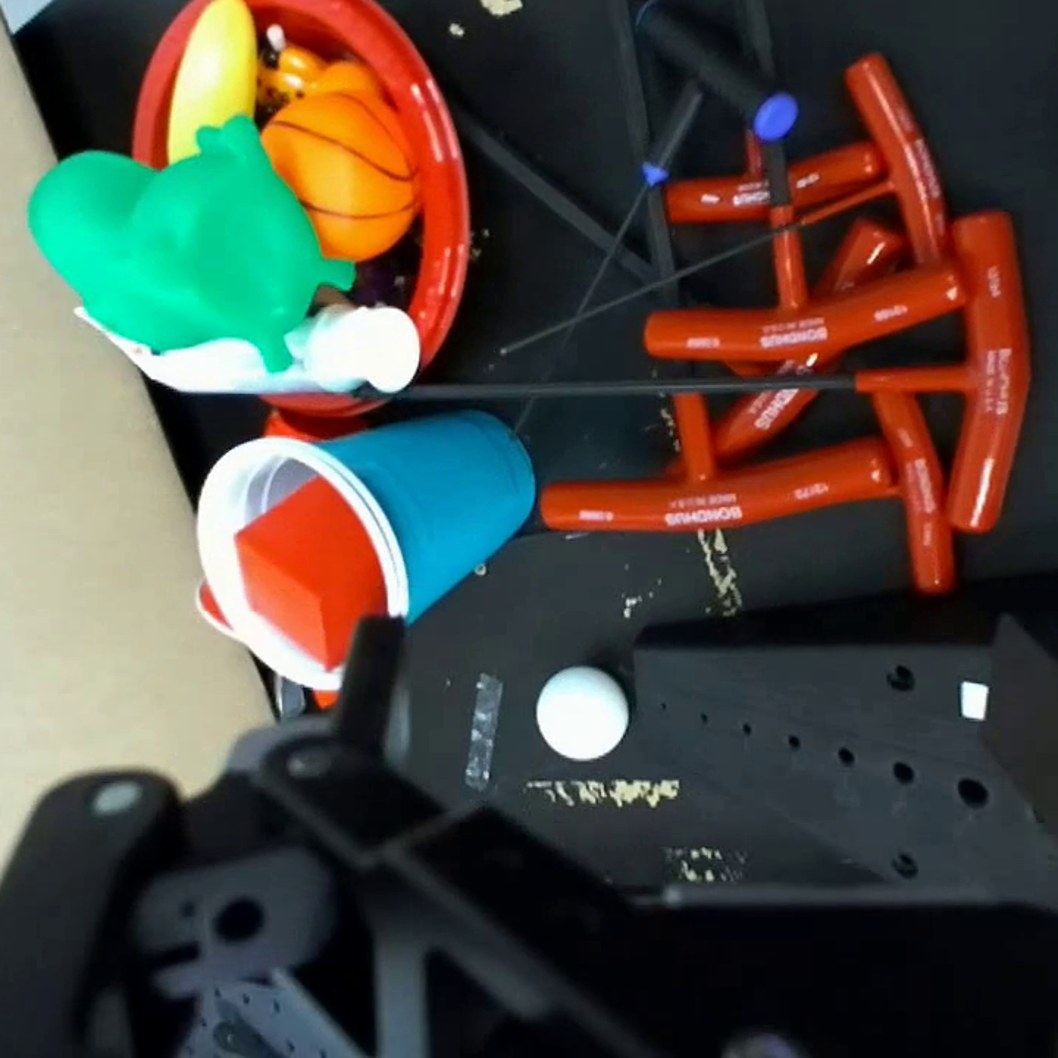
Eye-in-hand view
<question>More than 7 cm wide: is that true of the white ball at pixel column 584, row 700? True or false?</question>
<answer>False.</answer>
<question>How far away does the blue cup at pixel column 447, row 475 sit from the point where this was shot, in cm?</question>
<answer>41.8 cm or so.</answer>
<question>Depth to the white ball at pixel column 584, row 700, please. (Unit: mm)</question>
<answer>Close to 462 mm.</answer>
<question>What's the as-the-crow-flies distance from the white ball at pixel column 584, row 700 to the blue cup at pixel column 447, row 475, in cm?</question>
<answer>My estimate is 11.8 cm.</answer>
